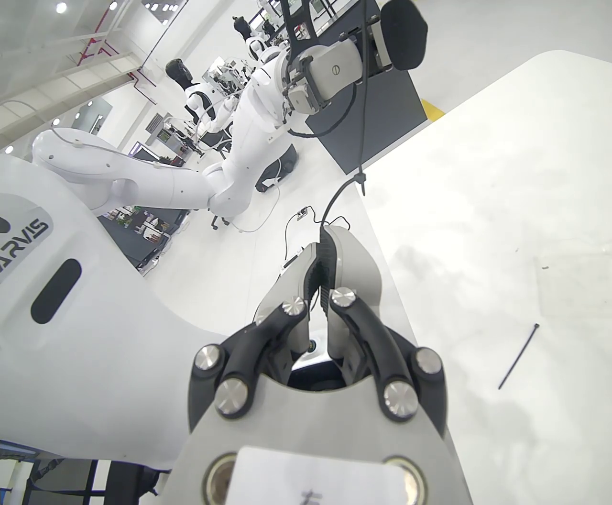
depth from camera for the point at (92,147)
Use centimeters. 32 centimeters
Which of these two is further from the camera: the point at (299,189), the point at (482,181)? the point at (299,189)
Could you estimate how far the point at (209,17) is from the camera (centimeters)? 437 centimeters
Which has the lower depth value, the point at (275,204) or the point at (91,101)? the point at (275,204)
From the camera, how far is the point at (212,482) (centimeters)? 4 centimeters
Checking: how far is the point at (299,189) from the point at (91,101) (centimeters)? 558 centimeters
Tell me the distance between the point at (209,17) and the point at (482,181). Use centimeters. 646 centimeters
